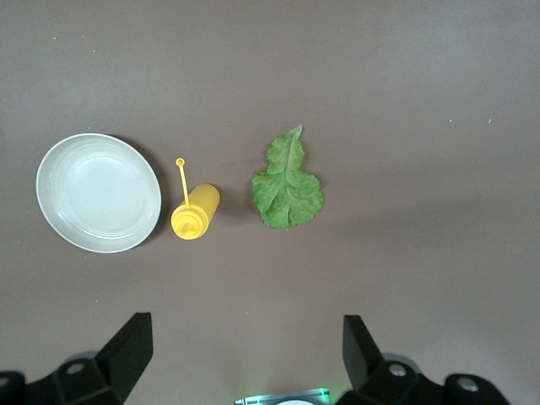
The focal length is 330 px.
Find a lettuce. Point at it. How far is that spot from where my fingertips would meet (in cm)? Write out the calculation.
Where the fingertips would meet: pixel (250, 322), depth ≈ 16.4 cm
Lettuce: pixel (287, 181), depth ≈ 52.7 cm
Forward = object depth - fingertip depth = 52.7 - 16.4 = 36.3 cm
Right of the fingertips ≈ 3.5 cm
Down from the fingertips ≈ -9.5 cm
Straight-line distance = sqrt(forward^2 + right^2 + down^2) = sqrt(36.3^2 + 3.5^2 + (-9.5)^2) = 37.7 cm
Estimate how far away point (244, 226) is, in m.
0.568
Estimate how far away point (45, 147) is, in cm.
52.8
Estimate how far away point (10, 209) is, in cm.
55.4
